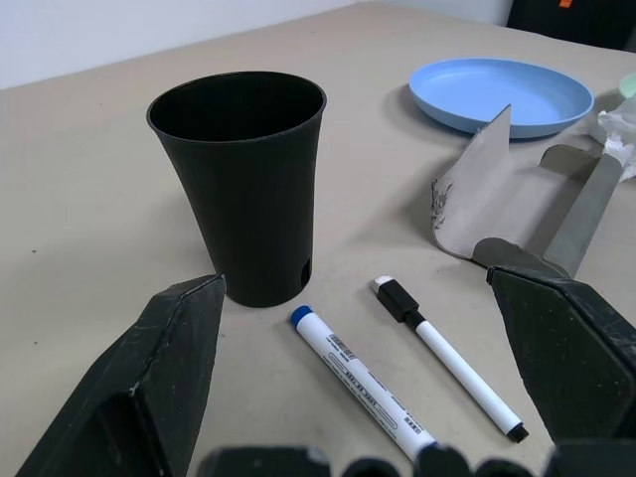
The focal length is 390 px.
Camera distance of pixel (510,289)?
3.7 in.
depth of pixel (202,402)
3.2 in.
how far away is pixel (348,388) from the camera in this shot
7.6 in.
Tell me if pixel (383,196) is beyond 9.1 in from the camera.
Yes.
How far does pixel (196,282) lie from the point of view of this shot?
3.8 in.
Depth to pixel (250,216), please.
7.1 in.
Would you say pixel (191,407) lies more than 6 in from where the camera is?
No.
